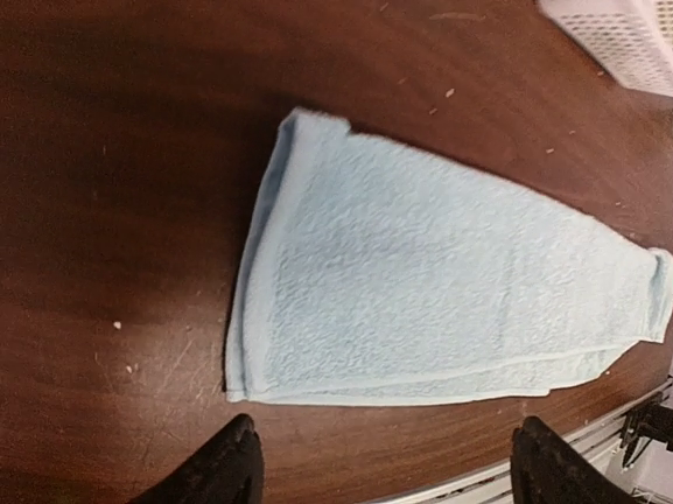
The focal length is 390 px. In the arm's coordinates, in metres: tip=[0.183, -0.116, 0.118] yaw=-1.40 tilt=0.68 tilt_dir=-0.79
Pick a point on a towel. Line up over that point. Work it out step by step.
Towel: at (455, 282)
Spot straight below the gripper: (265, 333)
Offset right in the picture ≈ 0.128 m
Offset up in the picture ≈ 0.013 m
Picture right, in the arm's axes = (cos(yaw), sin(yaw)) = (cos(-1.40), sin(-1.40)) = (0.170, -0.985)
Picture up, in the arm's axes = (-sin(yaw), cos(yaw)) = (0.985, 0.170)
Move = offset right × picture right + offset up × picture up = 0.128 × (0.170, -0.985) + 0.013 × (0.985, 0.170) = (0.035, -0.124) m
New position = tip + move = (0.183, -0.116) + (0.035, -0.124) = (0.218, -0.240) m
Distance to move = √(0.035² + (-0.124)²) = 0.129 m
Already lined up (within 0.02 m)? 0.129 ≥ 0.02, so no
